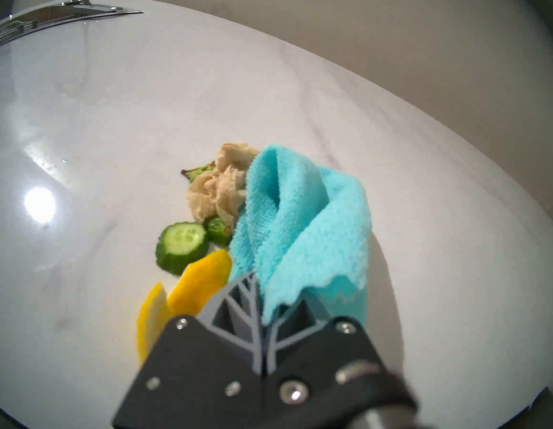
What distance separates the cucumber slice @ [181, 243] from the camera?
0.112 meters
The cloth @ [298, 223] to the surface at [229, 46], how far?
0.473 meters
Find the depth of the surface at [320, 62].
0.570 meters
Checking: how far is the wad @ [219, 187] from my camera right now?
0.127 meters
